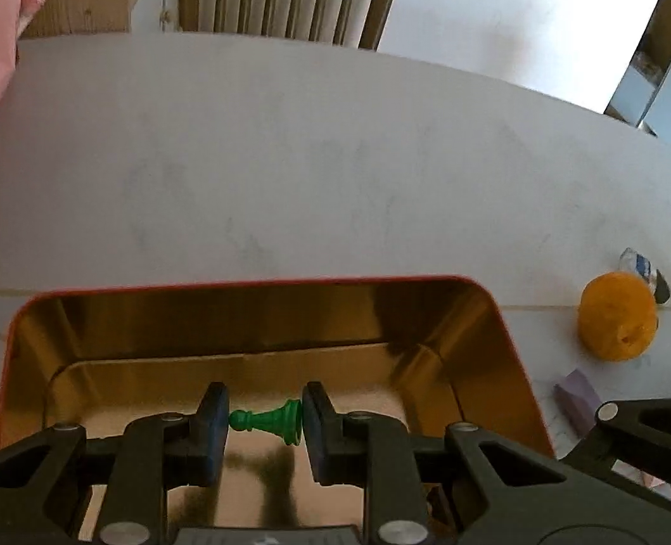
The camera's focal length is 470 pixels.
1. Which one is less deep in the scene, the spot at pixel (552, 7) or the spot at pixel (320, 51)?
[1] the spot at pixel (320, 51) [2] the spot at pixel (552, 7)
1
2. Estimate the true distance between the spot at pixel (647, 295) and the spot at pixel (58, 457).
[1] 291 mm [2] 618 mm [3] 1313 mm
1
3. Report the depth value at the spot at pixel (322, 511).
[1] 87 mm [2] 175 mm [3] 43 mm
2
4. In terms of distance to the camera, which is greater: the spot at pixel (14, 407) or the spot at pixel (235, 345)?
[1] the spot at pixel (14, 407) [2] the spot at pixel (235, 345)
2
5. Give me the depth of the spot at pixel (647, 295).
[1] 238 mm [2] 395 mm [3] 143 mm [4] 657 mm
1
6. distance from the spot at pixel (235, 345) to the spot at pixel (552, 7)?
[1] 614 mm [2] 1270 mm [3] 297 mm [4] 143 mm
2
